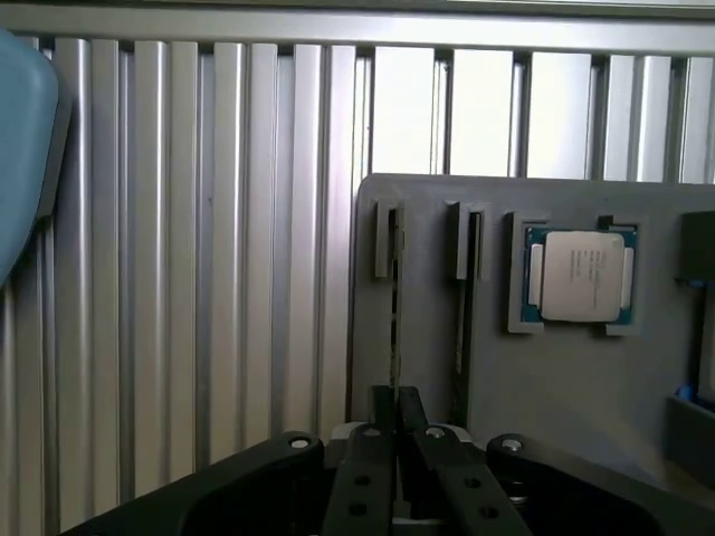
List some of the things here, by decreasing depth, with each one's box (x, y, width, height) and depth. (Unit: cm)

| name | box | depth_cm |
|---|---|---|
| gray plastic tray | [351, 175, 364, 310] | 22.1 |
| blue plastic object | [676, 385, 19, 17] | 21.9 |
| black plastic part | [599, 214, 52, 123] | 20.7 |
| black plastic part | [666, 396, 49, 92] | 20.6 |
| black plastic part | [677, 211, 38, 70] | 20.6 |
| silver CPU processor | [528, 231, 105, 92] | 20.4 |
| black plastic part | [447, 202, 23, 78] | 19.7 |
| black plastic part | [374, 201, 25, 77] | 19.7 |
| blue plastic object | [0, 29, 69, 258] | 18.7 |
| black plastic part | [63, 432, 260, 104] | 9.1 |
| black plastic part | [487, 434, 228, 102] | 8.8 |

